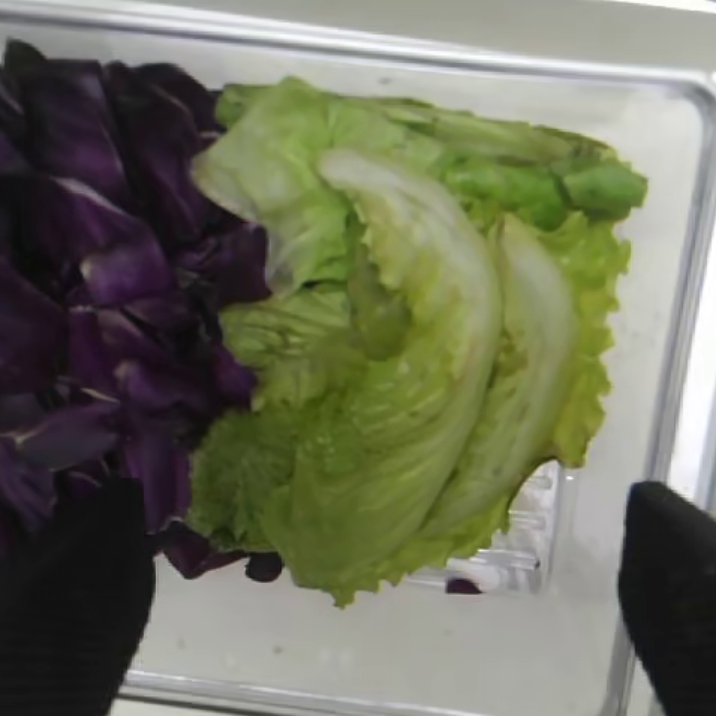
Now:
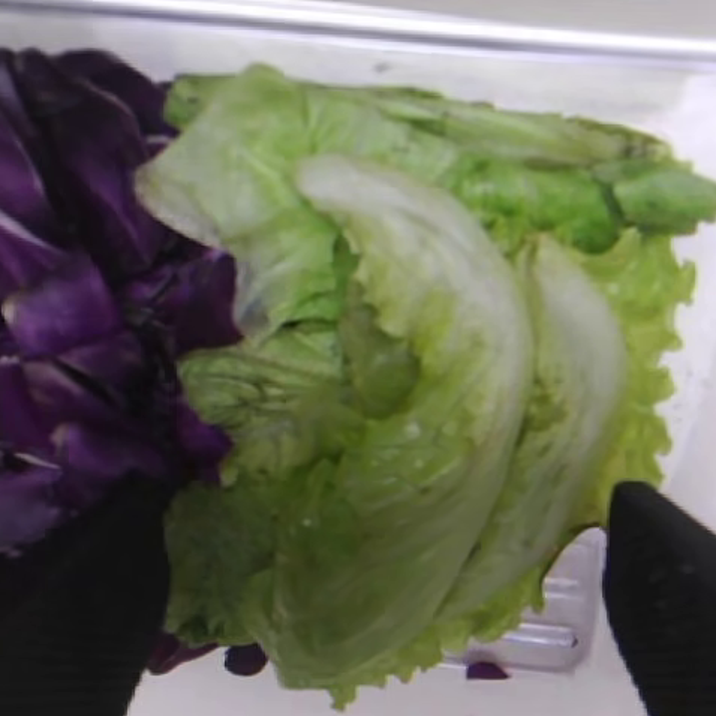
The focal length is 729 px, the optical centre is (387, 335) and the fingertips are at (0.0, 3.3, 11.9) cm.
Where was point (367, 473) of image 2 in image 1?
[368, 401]
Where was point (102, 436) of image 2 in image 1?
[156, 373]
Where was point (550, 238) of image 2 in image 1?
[514, 217]
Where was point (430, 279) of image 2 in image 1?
[420, 245]
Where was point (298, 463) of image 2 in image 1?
[313, 396]
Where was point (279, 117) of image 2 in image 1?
[306, 119]
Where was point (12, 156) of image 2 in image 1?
[100, 143]
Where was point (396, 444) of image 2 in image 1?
[391, 379]
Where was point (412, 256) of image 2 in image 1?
[407, 227]
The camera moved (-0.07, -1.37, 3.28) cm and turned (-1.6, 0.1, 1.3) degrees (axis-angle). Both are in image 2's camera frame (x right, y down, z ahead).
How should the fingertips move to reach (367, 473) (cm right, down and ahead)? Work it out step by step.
Same point in image 1: (368, 401)
Lens distortion: small
Without the rotation = (368, 401) rotated by (1.6, -0.1, -1.3) degrees = (368, 381)
Disparity in y = 381 - 473 = -92 px
Pixels from centre = 381 - 335 = 46 px
Depth = (focal length * move down - pixels from centre * move ahead) / disparity = (729 * (-1.37) - 46 * 3.28) / (-92) = (-998.73 - 150.88) / (-92) = -1149.61 / (-92) = 12.5 cm
Right of the camera = (x - centre x) * depth / focal length = (367 - 387) * 12.5 / 729 = -0.3 cm
Down from the camera = (y - centre y) * depth / focal length = (473 - 335) * 12.5 / 729 = 2.4 cm
From the fingertips = (right, down, depth) - fingertips = (-0.3, 2.4, 12.5) - (0.0, 3.3, 11.9) = (-0.3, -0.9, 0.6) cm
Is that point where the fingertips would close? maybe
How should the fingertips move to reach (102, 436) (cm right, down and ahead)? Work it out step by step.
Same point in image 1: (156, 373)
Lens distortion: small
Without the rotation = (156, 373) rotated by (1.6, -0.1, -1.3) degrees = (156, 358)
Disparity in y = 358 - 436 = -78 px
Pixels from centre = 358 - 335 = 23 px
Depth = (focal length * move down - pixels from centre * move ahead) / disparity = (729 * (-1.37) - 23 * 3.28) / (-78) = (-998.73 - 75.44) / (-78) = -1074.17 / (-78) = 13.8 cm
Right of the camera = (x - centre x) * depth / focal length = (102 - 387) * 13.8 / 729 = -5.4 cm
Down from the camera = (y - centre y) * depth / focal length = (436 - 335) * 13.8 / 729 = 1.9 cm
From the fingertips = (right, down, depth) - fingertips = (-5.4, 1.9, 13.8) - (0.0, 3.3, 11.9) = (-5.4, -1.4, 1.9) cm
Is that point where the fingertips would close? no
